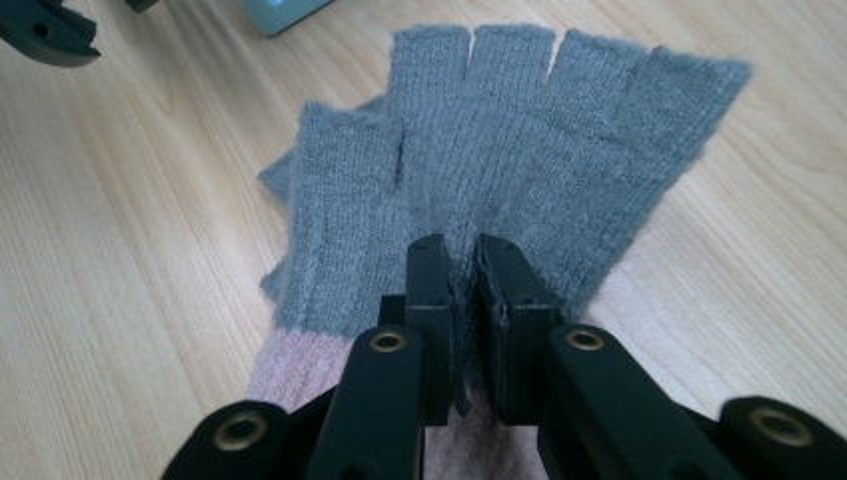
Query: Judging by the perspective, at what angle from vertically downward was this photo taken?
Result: approx. 16°
